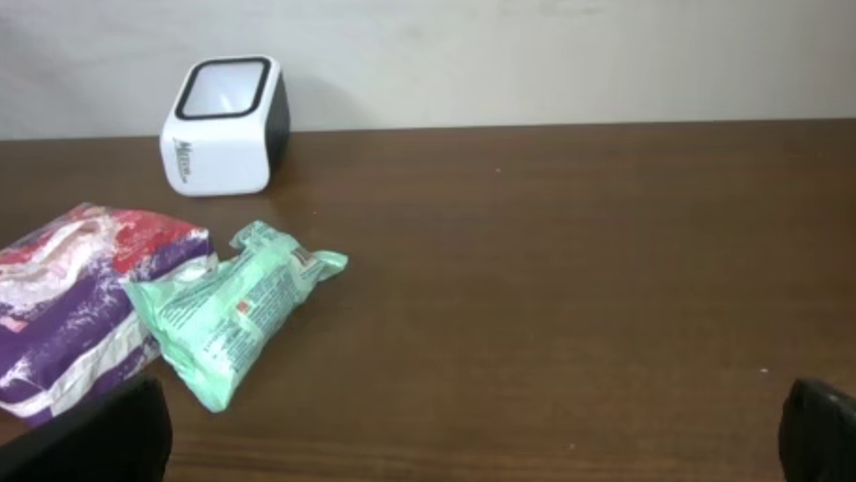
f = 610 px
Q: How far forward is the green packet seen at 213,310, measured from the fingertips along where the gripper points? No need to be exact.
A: ~0.19 m
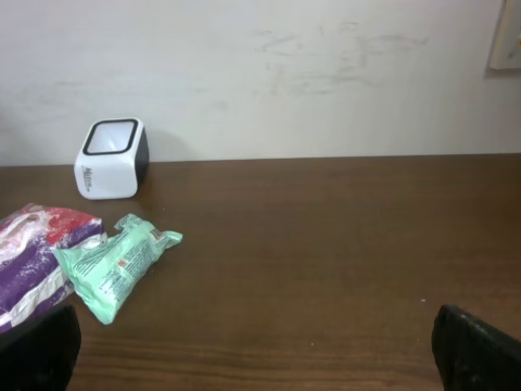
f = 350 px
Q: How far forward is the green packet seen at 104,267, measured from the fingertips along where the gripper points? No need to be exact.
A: ~0.19 m
